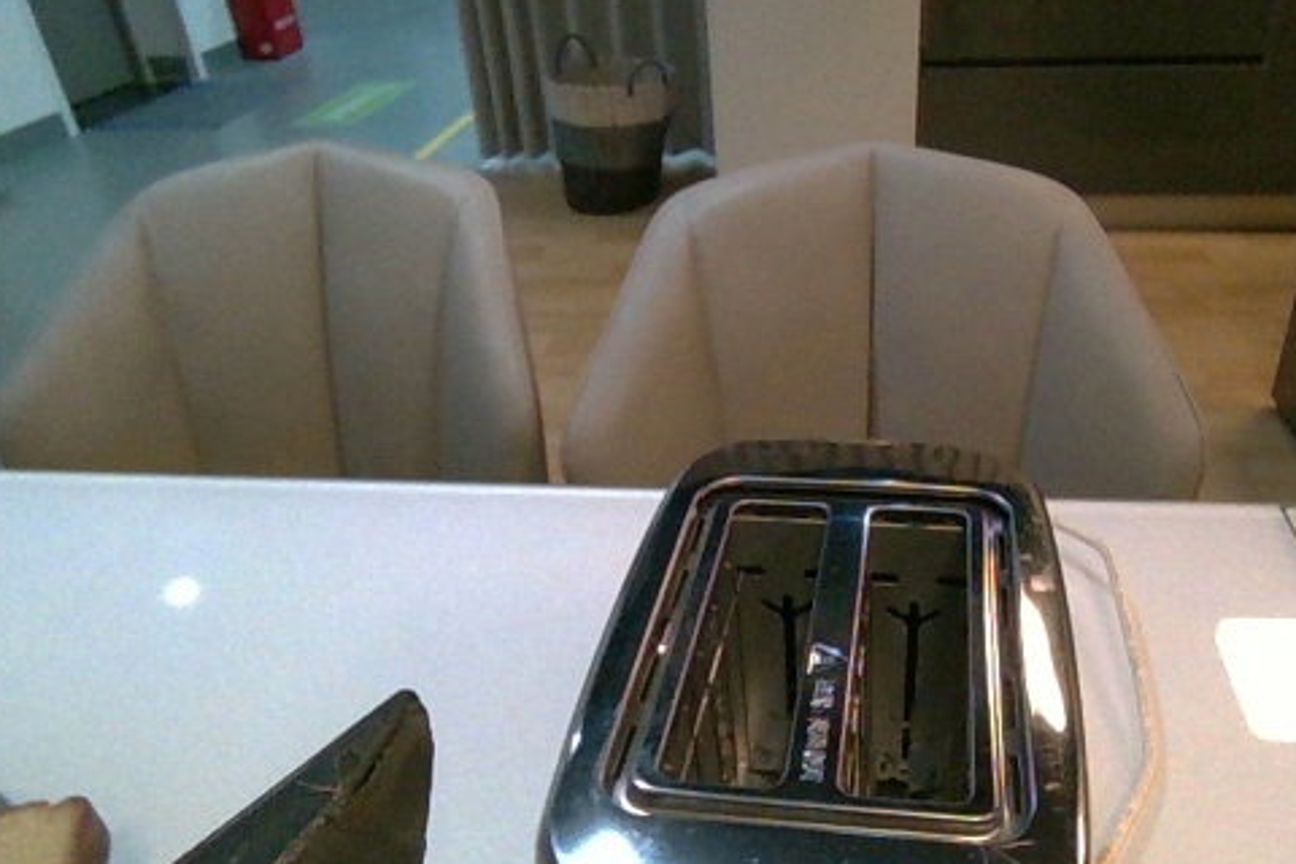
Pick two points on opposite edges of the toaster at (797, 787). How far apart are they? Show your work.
Real size ≈ 15.4 cm
Edges: (552, 787), (1084, 787)
Size in the image = 1084 − 552 = 532 px
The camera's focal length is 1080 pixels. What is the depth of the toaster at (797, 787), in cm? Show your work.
Distance = focal length × real size ÷ size in the image = 1080 × 15.4 ÷ 532 = 31.3 cm
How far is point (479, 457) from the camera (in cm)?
91.5
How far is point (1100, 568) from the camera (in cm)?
70.9
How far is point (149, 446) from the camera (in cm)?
96.1
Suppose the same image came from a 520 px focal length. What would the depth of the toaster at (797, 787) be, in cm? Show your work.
Distance = focal length × real size ÷ size in the image = 520 × 15.4 ÷ 532 = 15.1 cm
